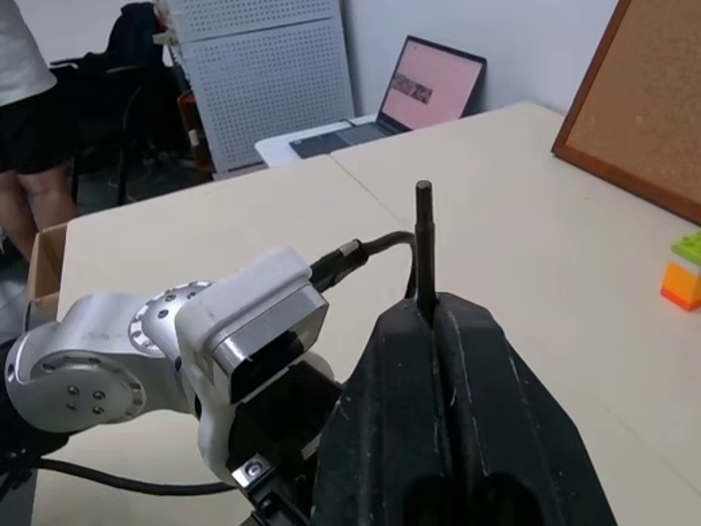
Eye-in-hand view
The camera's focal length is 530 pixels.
Tell me the distance between the spot at (355, 124) and the spot at (339, 275).
A. 43.7in B. 6.4in C. 12.1in D. 23.0in
A.
Quick one: how much further out is the spot at (394, 116) than the spot at (643, 131)?
A. 24.9in B. 16.8in C. 54.7in D. 36.9in
A.
how far away is the spot at (643, 131) from the spot at (6, 65)
A. 57.8in B. 114.3in
A.
How much extra depth does the spot at (355, 124) have over the spot at (549, 423)?
A. 30.1in B. 47.1in
B.
Which of these is closer to the viewer: the spot at (338, 164) or the spot at (339, 275)?
A. the spot at (338, 164) B. the spot at (339, 275)
B.
